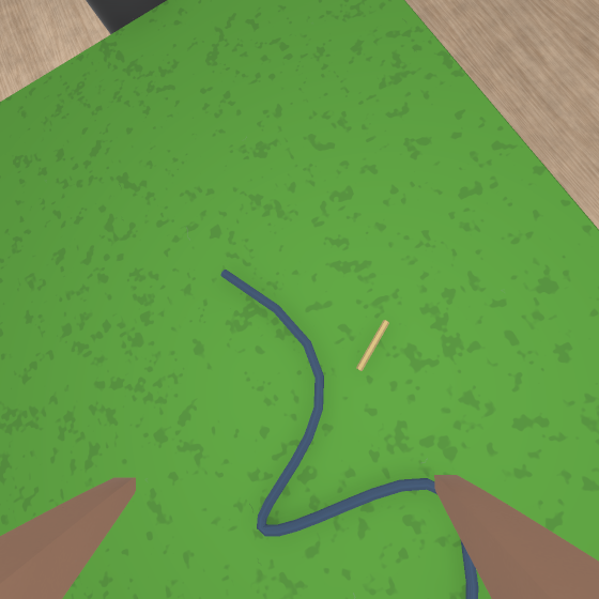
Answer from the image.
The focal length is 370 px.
Compute the depth of the surface at (x=95, y=40) in camera coordinates. Measure in centimetres. 141.3 centimetres
The surface at (x=3, y=177) and the surface at (x=73, y=3): how much farther off is the second one (centimetres)? 117.5 centimetres
I'm trying to figure out if the surface at (x=420, y=554) or the surface at (x=167, y=127) is closer to the camera. Which? the surface at (x=420, y=554)
Length of the straight line joining the surface at (x=95, y=40) and the surface at (x=73, y=3) (centimetres)? 24.0 centimetres
Who's closer to the camera, the surface at (x=424, y=521) or the surface at (x=211, y=269)? the surface at (x=424, y=521)
How far is the surface at (x=167, y=127) located from the surface at (x=424, y=521) (centimetres)? 31.5 centimetres
I'm wondering how far the surface at (x=420, y=554) is from the surface at (x=3, y=177). Measure in centimetres. 40.3 centimetres
